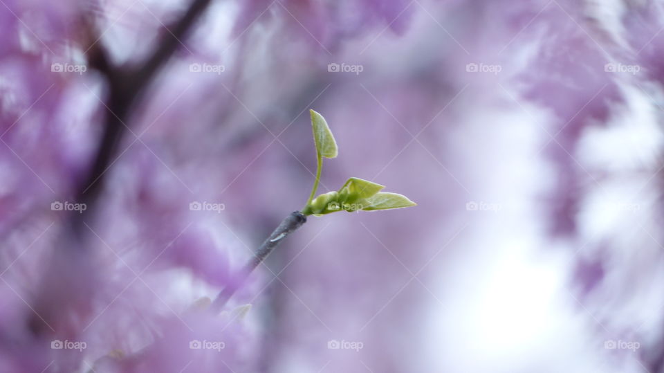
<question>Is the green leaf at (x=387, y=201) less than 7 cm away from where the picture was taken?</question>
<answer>No</answer>
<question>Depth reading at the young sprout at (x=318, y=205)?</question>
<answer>About 13.0 cm</answer>
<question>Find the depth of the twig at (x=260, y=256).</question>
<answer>About 13.2 cm</answer>
